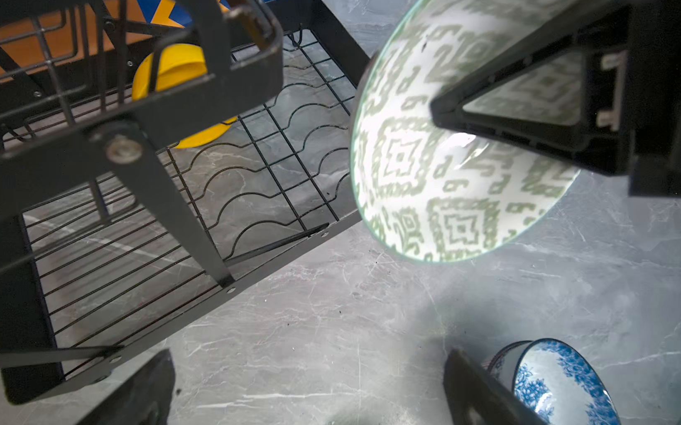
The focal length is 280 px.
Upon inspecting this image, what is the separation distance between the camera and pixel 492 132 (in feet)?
0.528

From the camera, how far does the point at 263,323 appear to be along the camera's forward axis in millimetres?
281

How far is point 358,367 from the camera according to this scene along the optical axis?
286mm

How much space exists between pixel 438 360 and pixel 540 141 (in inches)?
9.39

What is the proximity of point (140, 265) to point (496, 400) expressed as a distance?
0.316 metres

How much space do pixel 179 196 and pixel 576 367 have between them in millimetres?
340

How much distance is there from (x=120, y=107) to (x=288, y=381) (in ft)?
0.888

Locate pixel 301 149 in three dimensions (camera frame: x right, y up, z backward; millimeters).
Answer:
(-52, 76, -354)

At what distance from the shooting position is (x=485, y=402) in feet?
0.268

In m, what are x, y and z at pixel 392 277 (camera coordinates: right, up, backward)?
(0.057, -0.068, -0.327)

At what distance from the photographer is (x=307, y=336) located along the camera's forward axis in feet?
0.938

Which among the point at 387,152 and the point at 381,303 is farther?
the point at 381,303

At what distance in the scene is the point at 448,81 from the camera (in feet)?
0.518

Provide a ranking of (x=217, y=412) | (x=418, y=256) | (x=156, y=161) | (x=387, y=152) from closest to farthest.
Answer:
1. (x=156, y=161)
2. (x=387, y=152)
3. (x=418, y=256)
4. (x=217, y=412)

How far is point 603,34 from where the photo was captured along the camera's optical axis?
110mm

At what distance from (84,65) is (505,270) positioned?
0.527 m

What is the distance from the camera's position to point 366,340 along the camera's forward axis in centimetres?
29.7

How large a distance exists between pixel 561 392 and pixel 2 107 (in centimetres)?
60.4

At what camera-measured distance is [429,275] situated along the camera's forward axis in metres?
0.337

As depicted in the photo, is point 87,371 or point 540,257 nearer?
point 87,371

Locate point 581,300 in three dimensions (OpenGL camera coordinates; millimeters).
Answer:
(282, -97, -365)

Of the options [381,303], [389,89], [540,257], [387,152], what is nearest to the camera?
[389,89]

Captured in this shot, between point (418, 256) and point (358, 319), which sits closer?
point (418, 256)
